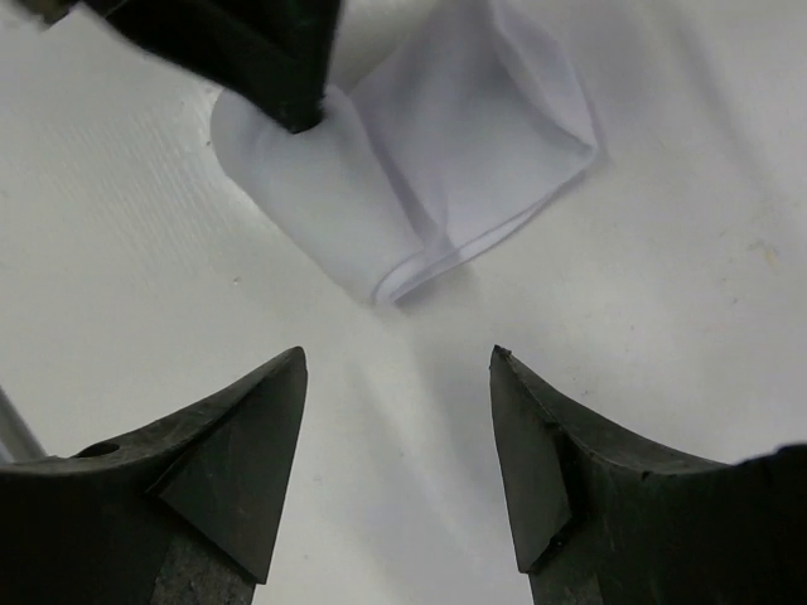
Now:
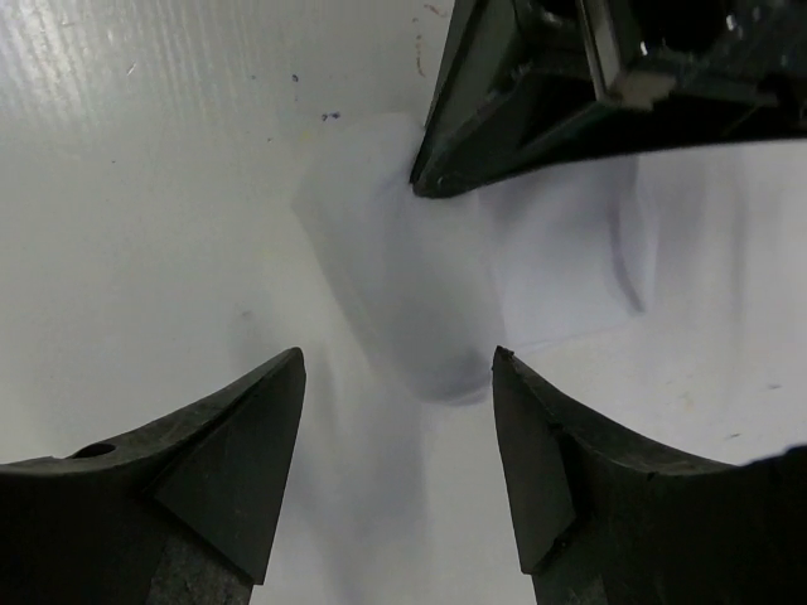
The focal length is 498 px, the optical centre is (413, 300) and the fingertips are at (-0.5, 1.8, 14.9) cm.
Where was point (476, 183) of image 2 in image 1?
[319, 98]
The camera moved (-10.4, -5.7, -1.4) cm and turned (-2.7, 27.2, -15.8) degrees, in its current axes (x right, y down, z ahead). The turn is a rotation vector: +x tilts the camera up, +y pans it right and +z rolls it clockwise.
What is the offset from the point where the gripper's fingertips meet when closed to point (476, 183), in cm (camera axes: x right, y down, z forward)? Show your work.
Match in image 1: (319, 98)
Lens distortion: small
Corrected for the turn = (319, 98) rotated by (2.7, -27.2, 15.8) degrees = (109, -36)
Parallax in x = 109 - 476 = -367 px
Pixels from centre = 109 - 413 = -304 px
Depth = (focal length * move right - pixels from centre * move ahead) / parallax = (498 * (-10.4) - (-304) * (-1.4)) / (-367) = (-5179.2 - 425.6) / (-367) = -5604.8 / (-367) = 15.3 cm
Right of the camera = (x - centre x) * depth / focal length = (476 - 413) * 15.3 / 498 = 1.9 cm
Down from the camera = (y - centre y) * depth / focal length = (183 - 300) * 15.3 / 498 = -3.6 cm
Offset = (right, down, depth) - fingertips = (1.9, -3.6, 15.3) - (-0.5, 1.8, 14.9) = (2.4, -5.4, 0.4) cm
Between the fingers? no
